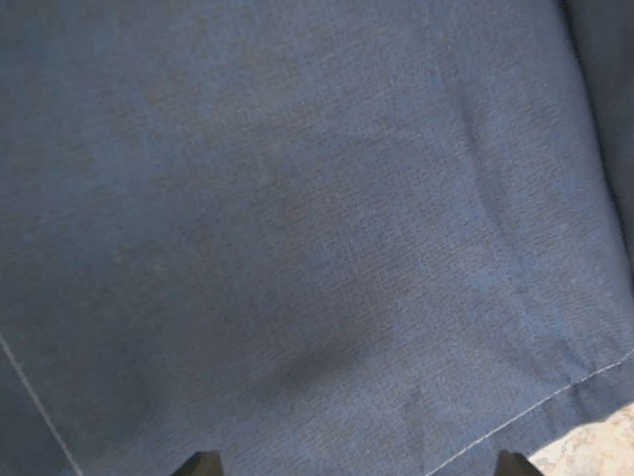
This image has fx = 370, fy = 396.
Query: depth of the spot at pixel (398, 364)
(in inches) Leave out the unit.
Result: 5.4
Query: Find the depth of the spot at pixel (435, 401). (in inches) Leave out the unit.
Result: 5.5
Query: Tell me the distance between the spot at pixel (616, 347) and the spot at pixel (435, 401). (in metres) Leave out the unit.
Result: 0.088
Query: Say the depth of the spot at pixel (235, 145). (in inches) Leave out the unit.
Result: 5.1
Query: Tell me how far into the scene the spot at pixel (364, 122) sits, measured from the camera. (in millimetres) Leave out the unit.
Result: 133
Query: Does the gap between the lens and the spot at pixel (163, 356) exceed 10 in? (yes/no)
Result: No.
